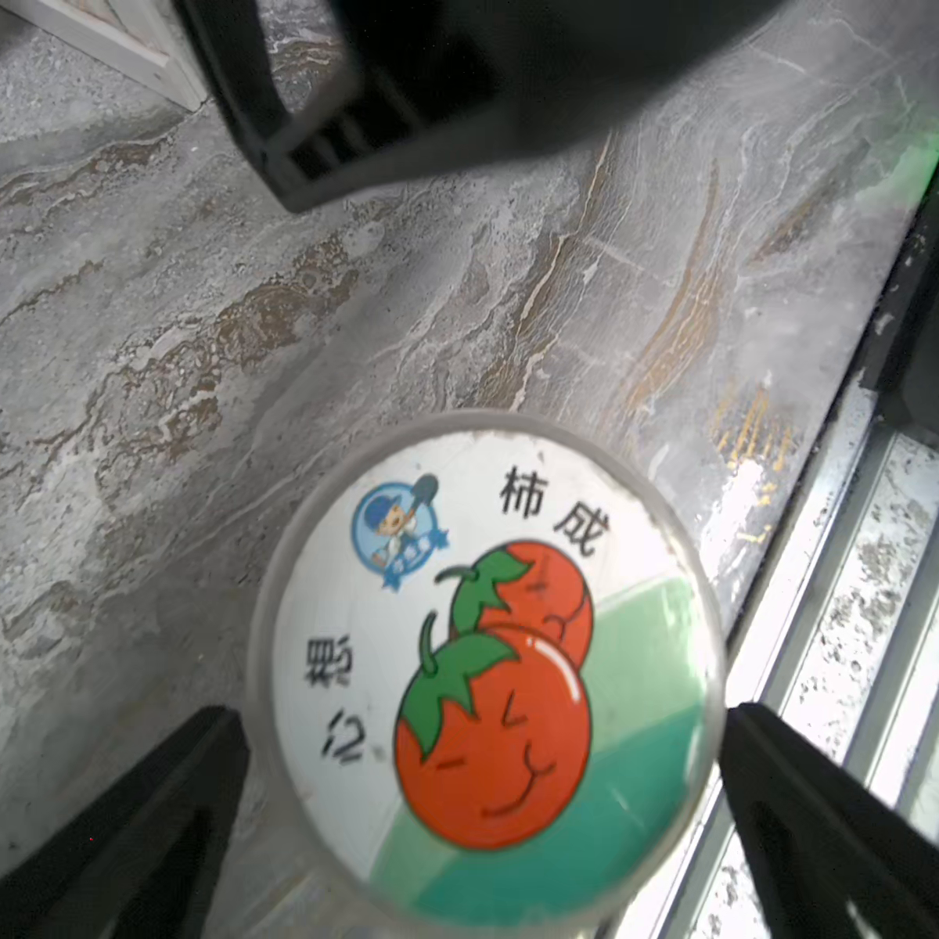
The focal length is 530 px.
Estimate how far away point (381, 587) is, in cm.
9.1
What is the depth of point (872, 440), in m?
0.18
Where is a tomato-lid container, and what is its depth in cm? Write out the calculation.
Position in the image: (486, 702)
Endpoints: (247, 667), (722, 676)
Size in the image = √((722 - 247)² + (676 - 667)²) = 475 px
True size ≈ 8.3 cm
Distance = focal length · true size / size in the image = 530 · 8.3 / 475 = 9.3 cm
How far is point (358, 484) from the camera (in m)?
0.10
